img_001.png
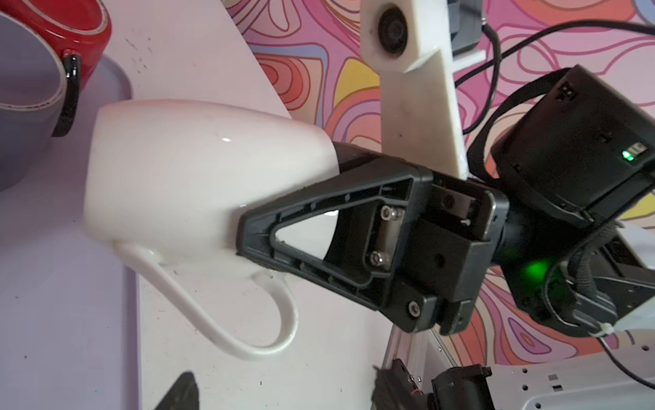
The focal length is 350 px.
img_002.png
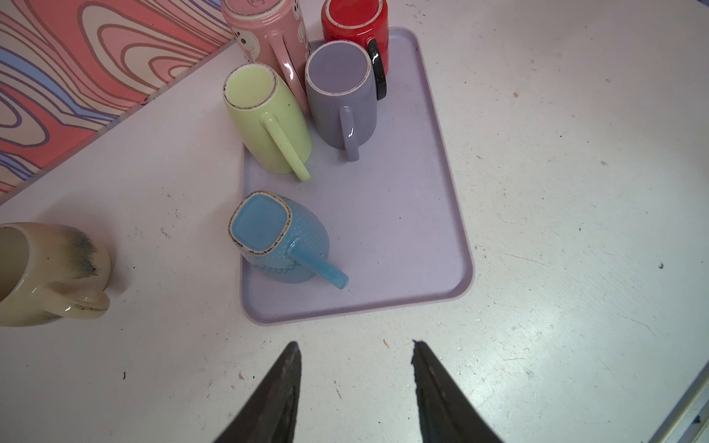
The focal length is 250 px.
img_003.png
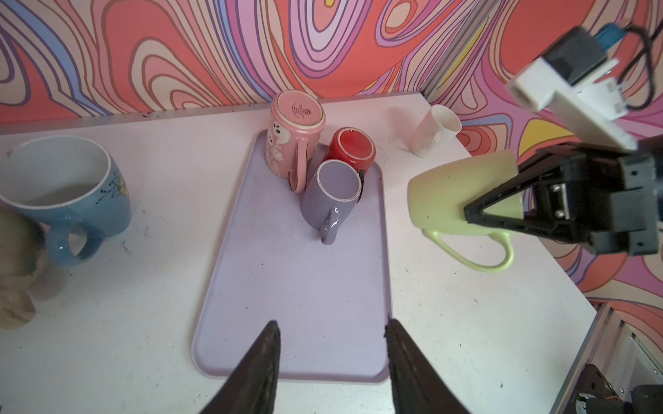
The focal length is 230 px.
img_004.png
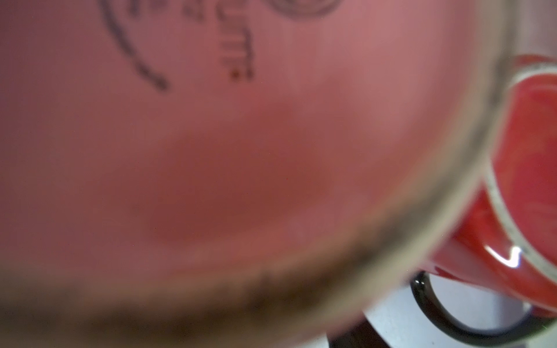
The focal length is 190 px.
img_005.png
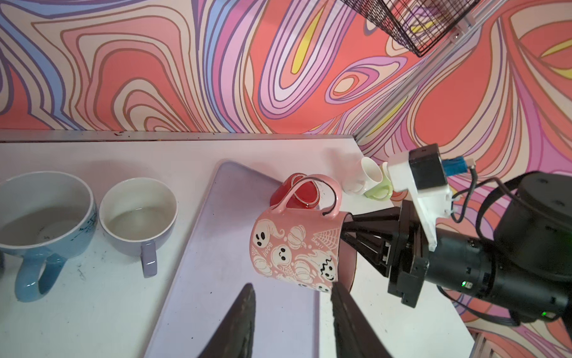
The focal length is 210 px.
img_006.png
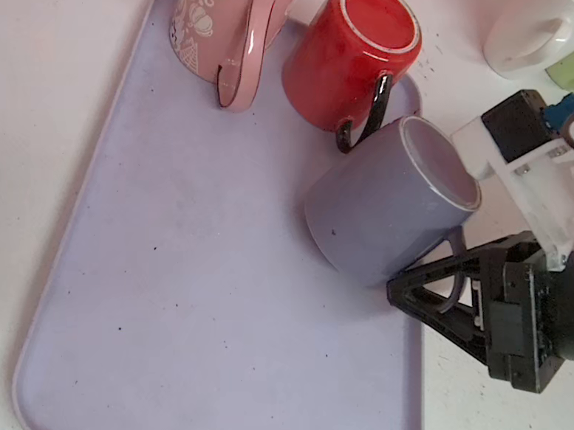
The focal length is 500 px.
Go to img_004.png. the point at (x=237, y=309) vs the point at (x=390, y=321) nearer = The point at (x=237, y=309).
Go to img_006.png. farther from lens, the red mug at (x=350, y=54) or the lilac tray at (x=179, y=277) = The red mug.
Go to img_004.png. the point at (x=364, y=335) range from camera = 58 millimetres.
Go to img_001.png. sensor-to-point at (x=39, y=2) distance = 221 millimetres.
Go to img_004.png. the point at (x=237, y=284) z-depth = 106 millimetres.
